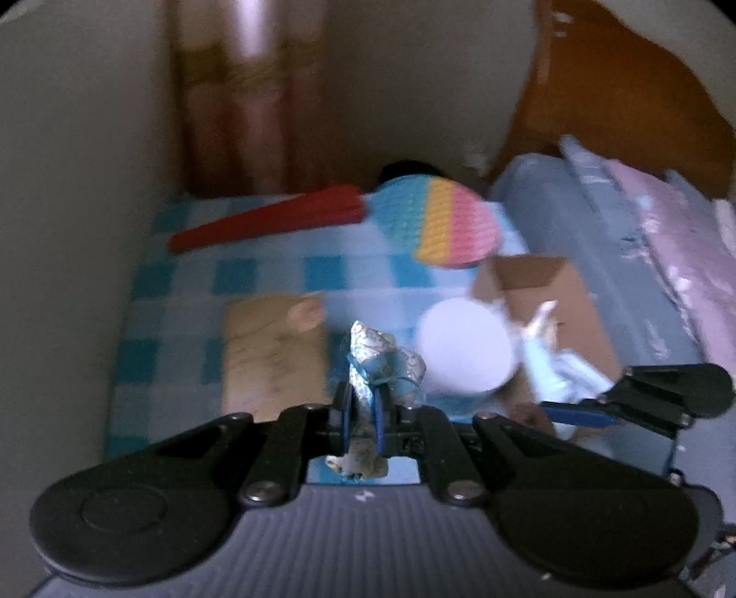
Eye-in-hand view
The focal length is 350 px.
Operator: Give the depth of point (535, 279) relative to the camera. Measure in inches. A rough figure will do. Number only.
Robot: 16
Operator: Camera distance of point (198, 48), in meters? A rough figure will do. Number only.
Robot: 0.36
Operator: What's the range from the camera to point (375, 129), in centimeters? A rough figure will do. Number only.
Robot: 104
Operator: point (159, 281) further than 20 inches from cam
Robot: No.
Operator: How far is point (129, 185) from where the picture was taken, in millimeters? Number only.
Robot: 323
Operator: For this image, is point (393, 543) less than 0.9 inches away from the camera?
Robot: No.
